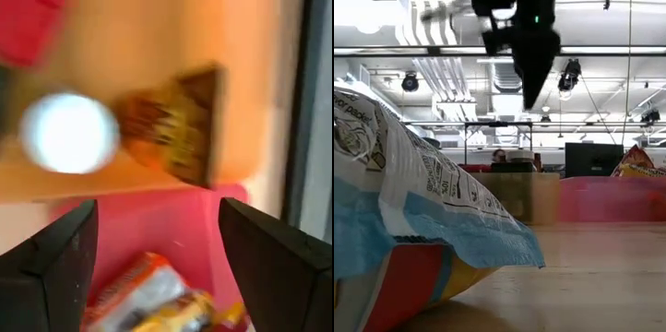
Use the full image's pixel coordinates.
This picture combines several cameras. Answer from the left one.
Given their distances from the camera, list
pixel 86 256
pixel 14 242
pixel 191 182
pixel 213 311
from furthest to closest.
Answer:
pixel 213 311
pixel 14 242
pixel 191 182
pixel 86 256

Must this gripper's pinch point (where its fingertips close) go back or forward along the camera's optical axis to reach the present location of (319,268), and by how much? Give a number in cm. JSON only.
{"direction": "back", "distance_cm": 4.7}

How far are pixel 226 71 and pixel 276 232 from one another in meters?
0.253

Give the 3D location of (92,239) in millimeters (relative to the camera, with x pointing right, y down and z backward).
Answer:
(-23, 23, -94)

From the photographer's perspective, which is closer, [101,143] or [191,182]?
[101,143]

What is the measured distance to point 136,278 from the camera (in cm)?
29.9

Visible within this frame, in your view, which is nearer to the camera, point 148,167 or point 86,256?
point 86,256

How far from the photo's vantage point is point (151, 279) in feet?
0.981

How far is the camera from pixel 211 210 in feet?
1.141

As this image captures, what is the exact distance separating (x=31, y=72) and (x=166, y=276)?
230mm

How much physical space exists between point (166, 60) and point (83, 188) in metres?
0.145

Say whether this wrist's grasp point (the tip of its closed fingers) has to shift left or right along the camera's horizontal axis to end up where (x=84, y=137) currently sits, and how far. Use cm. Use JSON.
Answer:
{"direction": "left", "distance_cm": 4.6}

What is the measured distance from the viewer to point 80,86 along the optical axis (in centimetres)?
25.8

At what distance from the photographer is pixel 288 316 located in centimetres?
7.1

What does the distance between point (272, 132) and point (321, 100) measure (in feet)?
0.244

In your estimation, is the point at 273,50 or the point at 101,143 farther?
the point at 273,50

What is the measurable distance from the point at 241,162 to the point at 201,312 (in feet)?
0.527

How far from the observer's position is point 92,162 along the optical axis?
0.564 ft

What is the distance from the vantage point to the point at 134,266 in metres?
0.314

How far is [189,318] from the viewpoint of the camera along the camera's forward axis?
288 mm

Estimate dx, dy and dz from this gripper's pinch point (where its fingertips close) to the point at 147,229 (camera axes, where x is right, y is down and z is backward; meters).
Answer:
(-0.021, 0.050, -0.212)

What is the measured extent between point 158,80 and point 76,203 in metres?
0.141

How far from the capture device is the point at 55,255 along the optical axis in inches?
2.52

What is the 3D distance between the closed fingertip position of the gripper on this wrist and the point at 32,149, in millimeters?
89

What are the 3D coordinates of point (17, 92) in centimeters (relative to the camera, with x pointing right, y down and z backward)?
(-12.4, -6.2, -24.0)

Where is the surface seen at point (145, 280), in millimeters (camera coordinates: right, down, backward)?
(-21, 114, -297)

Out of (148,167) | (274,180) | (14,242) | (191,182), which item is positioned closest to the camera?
(191,182)
